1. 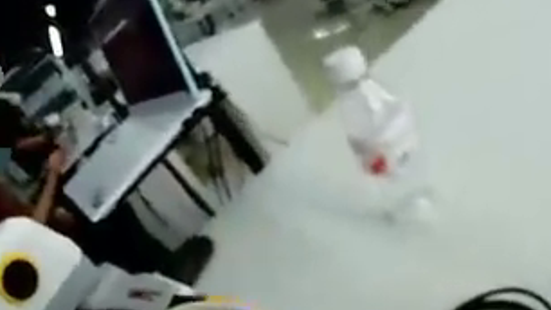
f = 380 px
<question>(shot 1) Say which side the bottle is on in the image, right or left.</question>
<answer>Right</answer>
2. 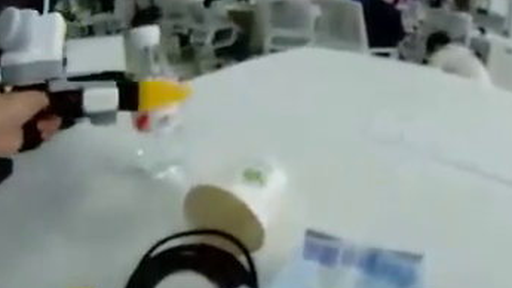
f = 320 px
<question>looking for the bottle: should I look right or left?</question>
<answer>Left</answer>
